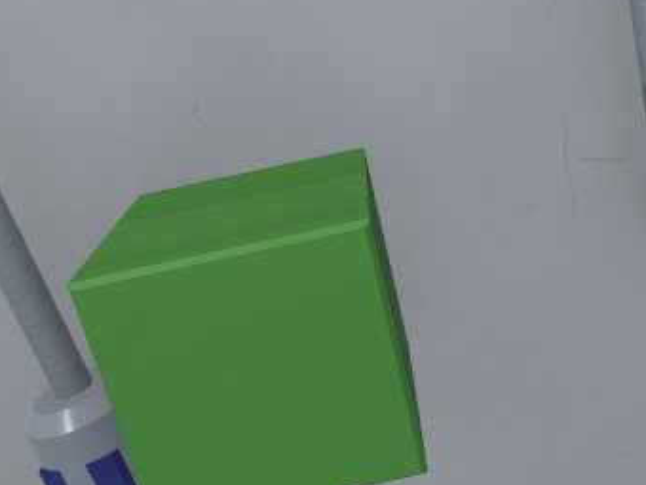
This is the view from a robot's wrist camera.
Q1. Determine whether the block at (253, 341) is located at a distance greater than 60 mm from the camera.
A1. yes

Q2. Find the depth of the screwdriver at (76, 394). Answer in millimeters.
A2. 157 mm, roughly.

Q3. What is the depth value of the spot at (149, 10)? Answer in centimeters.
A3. The depth is 14.6 cm.

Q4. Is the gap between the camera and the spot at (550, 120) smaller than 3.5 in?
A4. no

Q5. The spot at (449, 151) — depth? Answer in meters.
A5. Estimated at 0.153 m.

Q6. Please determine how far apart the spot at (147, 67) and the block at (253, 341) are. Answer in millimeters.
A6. Straight line: 59 mm.

